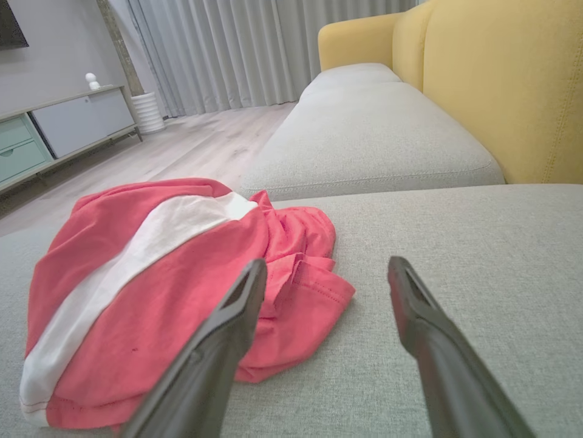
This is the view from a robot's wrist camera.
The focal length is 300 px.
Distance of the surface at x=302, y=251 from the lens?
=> 263 millimetres
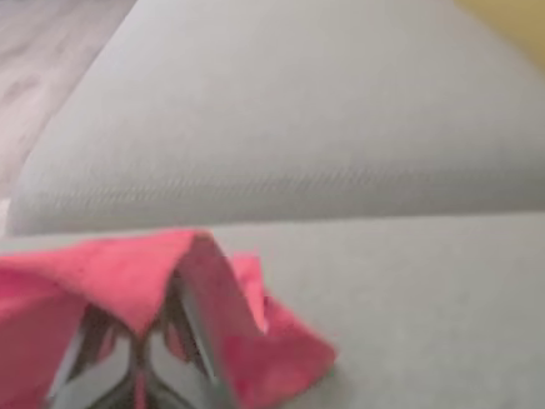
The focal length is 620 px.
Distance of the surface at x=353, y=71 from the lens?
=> 672 millimetres
